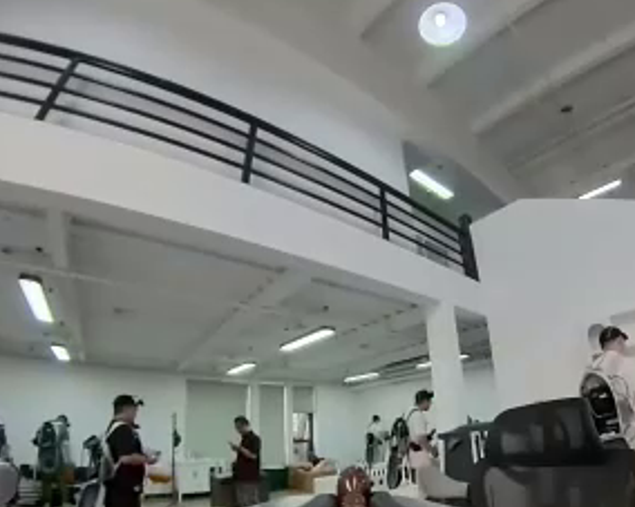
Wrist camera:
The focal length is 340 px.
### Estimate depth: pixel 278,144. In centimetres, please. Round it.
Looks like 330 centimetres.

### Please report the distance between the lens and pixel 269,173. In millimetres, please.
Roughly 3056 millimetres.

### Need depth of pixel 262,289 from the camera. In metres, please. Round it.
It's roughly 3.60 metres from the lens.

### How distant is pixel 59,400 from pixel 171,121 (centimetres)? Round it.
593 centimetres or so.

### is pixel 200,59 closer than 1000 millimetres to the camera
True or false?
False

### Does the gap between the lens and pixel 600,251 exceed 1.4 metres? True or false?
True

